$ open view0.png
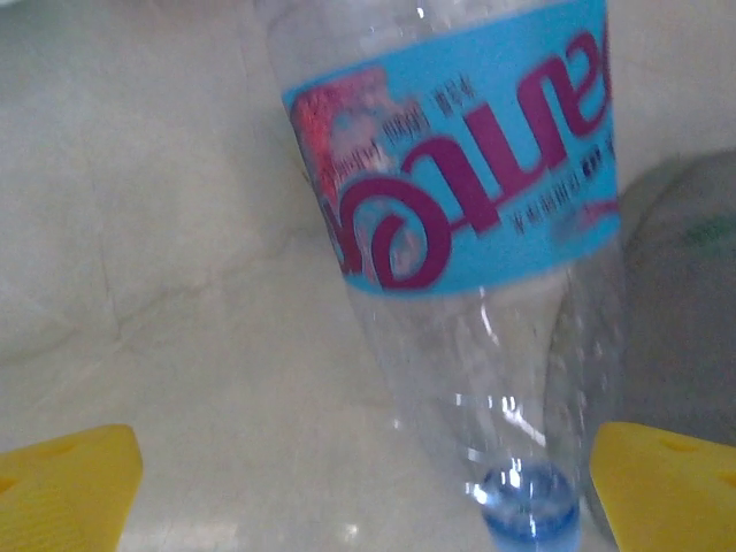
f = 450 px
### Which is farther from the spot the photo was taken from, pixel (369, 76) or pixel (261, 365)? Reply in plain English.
That's pixel (261, 365).

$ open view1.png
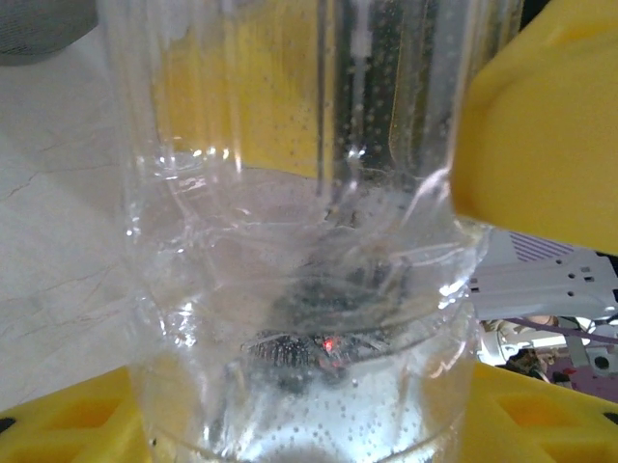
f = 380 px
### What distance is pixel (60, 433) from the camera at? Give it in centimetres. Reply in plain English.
Pixel (60, 433) sits about 5.9 cm away.

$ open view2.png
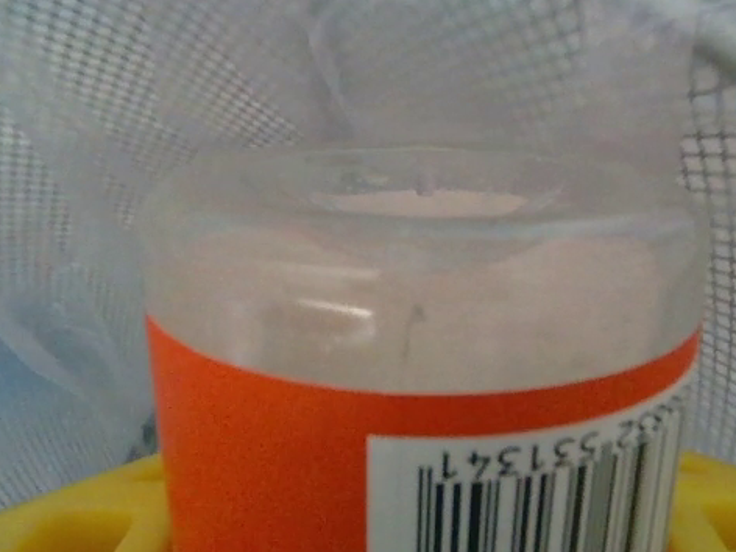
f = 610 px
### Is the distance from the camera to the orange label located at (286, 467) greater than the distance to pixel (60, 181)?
No

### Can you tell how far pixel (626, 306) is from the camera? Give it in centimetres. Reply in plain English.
The camera is 4.6 cm from pixel (626, 306).

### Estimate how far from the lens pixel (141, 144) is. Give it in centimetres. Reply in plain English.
I'd estimate 13.8 cm.

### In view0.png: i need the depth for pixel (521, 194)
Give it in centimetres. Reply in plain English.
I'd estimate 8.5 cm.

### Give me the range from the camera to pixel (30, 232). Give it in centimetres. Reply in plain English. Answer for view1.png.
25.5 cm from the camera.

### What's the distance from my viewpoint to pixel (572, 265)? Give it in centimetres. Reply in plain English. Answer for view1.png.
I'd say 37.8 cm.

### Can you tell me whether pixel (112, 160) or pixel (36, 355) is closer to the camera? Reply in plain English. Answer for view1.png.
That's pixel (36, 355).

